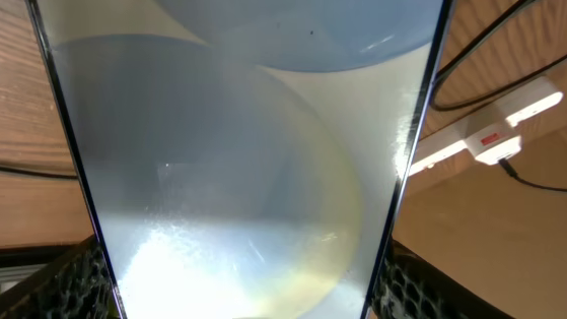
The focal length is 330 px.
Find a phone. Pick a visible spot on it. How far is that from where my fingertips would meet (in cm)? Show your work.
Where the fingertips would meet: at (246, 253), depth: about 9.5 cm
Phone: at (242, 63), depth: about 6.3 cm
Ahead = object depth - fingertip depth = 6.3 - 9.5 = -3.2 cm
Right of the fingertips: about 0.0 cm
Down from the fingertips: about -4.8 cm
Distance = sqrt(ahead^2 + right^2 + down^2) = sqrt((-3.2)^2 + 0.0^2 + (-4.8)^2) = 5.8 cm
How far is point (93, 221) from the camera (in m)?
0.082
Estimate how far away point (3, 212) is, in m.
0.265
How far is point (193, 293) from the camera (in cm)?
9.3
